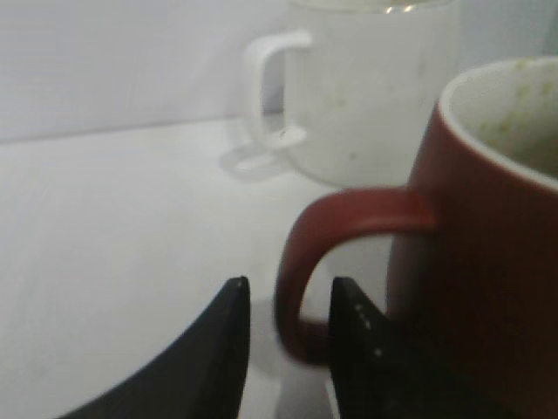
The z-distance from the camera to the surface at x=3, y=261 is 181mm.
The depth of the red cup seen at x=471, y=263 is 87mm.
Between the surface at x=49, y=161 and the surface at x=501, y=257, the nearer to the camera turns out to be the surface at x=501, y=257.
The surface at x=466, y=45 appears at a camera distance of 305mm.
The camera is separated from the surface at x=508, y=240 by 79mm.
